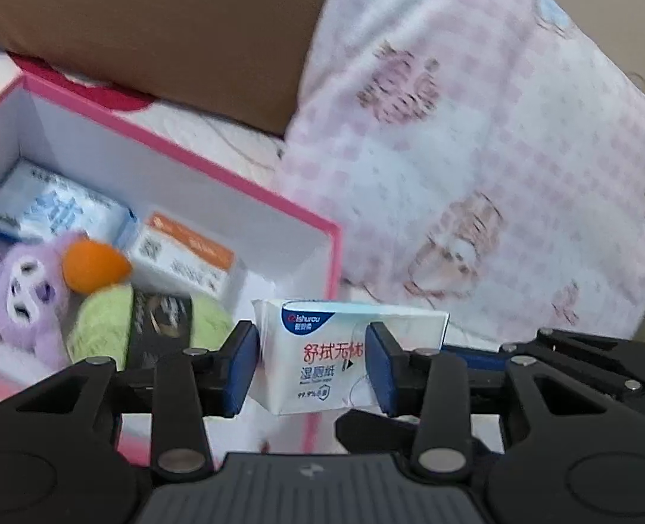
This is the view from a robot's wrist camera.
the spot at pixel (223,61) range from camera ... 0.395 m
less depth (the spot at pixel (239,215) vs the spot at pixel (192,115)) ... The spot at pixel (239,215)
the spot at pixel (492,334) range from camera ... 0.547 m
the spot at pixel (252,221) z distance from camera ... 0.356 m
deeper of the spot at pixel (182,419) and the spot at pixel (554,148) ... The spot at pixel (554,148)
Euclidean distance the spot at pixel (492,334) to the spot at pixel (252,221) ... 0.360 m
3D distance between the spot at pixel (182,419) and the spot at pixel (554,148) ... 0.478 m
